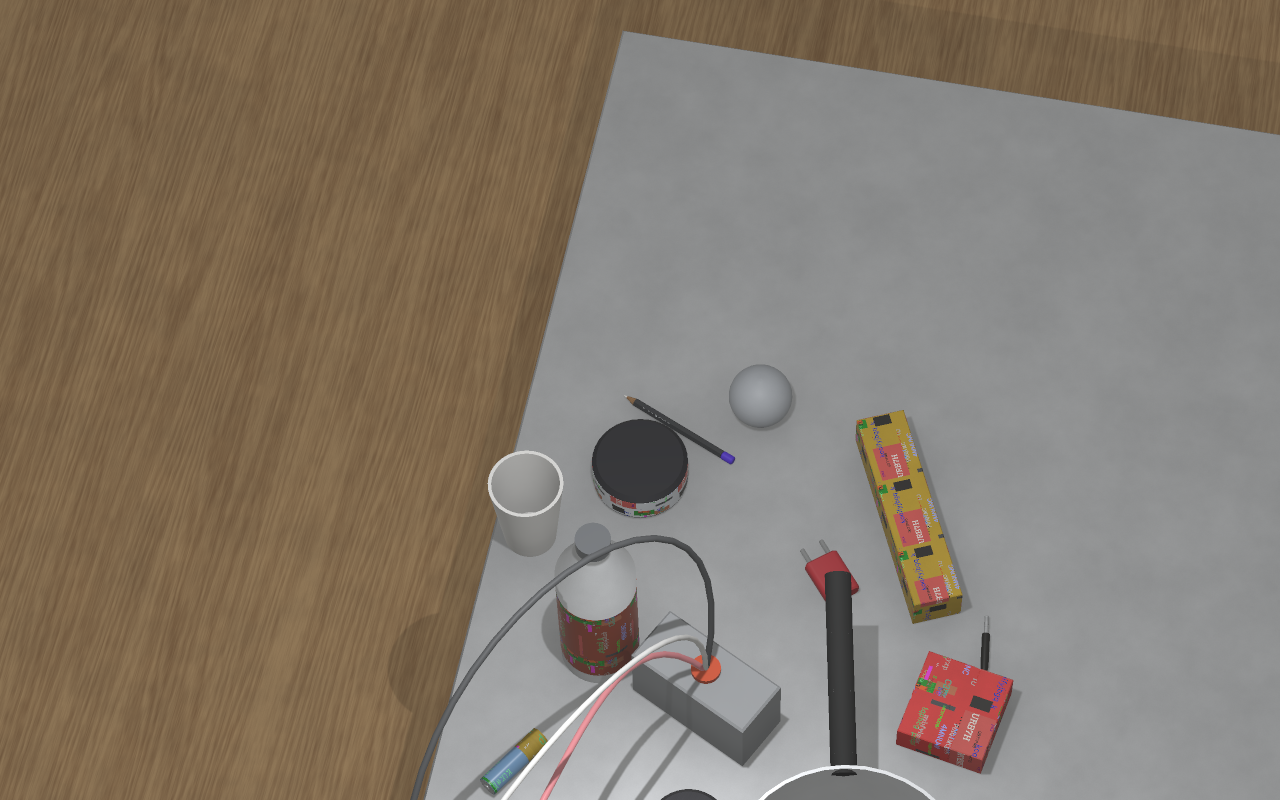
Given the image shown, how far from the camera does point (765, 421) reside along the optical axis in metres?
3.351

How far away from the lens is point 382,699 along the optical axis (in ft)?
13.375

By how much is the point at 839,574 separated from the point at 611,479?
27.0 centimetres

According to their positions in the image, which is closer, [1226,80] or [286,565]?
[286,565]

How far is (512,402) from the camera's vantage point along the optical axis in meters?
4.259

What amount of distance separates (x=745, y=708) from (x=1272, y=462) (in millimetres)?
548

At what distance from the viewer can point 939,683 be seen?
10.572ft

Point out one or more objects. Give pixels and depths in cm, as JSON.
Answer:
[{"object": "box", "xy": [954, 712], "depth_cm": 320.8}, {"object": "plug", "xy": [985, 645], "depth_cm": 326.3}]

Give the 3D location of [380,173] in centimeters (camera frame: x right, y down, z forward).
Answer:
(-30.4, -26.5, 441.8)

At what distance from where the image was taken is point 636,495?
331.3cm

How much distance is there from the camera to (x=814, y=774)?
309.2 cm

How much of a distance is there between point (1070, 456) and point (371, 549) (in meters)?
1.060

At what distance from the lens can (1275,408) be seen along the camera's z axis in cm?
338.3

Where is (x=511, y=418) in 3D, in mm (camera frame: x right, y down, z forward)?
(-145, 21, 4249)

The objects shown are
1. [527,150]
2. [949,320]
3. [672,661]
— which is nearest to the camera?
[672,661]

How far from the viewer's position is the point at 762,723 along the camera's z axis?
319.4 cm

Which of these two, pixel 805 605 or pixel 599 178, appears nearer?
pixel 805 605

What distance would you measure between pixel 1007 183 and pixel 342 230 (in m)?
1.108
